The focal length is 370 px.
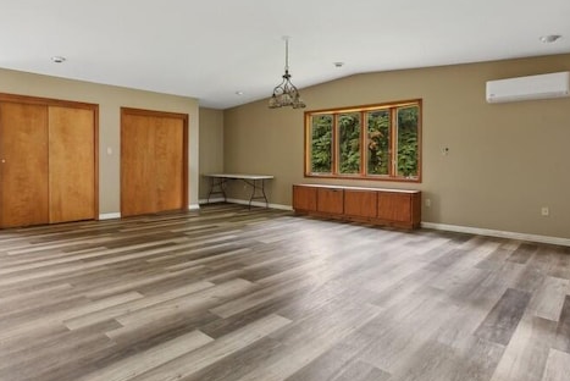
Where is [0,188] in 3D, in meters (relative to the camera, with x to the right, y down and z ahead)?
(-4.37, -0.02, 5.25)

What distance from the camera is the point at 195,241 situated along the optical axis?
191 inches

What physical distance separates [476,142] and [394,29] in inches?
95.9

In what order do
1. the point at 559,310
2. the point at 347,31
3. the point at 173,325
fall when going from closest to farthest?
the point at 173,325, the point at 559,310, the point at 347,31

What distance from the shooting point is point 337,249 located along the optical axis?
4.70 m

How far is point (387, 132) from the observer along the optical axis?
687 centimetres

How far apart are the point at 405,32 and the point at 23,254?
16.9ft

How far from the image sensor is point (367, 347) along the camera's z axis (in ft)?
7.61

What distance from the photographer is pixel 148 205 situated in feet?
24.0

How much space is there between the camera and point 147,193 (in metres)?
7.28

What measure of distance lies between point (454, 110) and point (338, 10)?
3107mm

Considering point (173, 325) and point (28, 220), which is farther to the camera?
point (28, 220)

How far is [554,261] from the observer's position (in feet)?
14.7

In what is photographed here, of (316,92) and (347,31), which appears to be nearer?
(347,31)

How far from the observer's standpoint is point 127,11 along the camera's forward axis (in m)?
3.58

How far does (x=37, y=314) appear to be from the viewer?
2.49 m

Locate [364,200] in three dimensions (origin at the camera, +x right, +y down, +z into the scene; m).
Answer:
(1.34, 0.16, 6.65)

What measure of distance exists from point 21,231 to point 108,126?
90.1 inches

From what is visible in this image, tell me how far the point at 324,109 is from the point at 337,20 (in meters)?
3.39

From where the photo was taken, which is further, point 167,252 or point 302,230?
point 302,230

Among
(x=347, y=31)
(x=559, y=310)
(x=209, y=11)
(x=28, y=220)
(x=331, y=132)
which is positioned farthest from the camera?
(x=331, y=132)

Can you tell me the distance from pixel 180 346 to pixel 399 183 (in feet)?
17.5

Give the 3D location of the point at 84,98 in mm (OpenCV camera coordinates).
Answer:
(-3515, -1617, 6076)
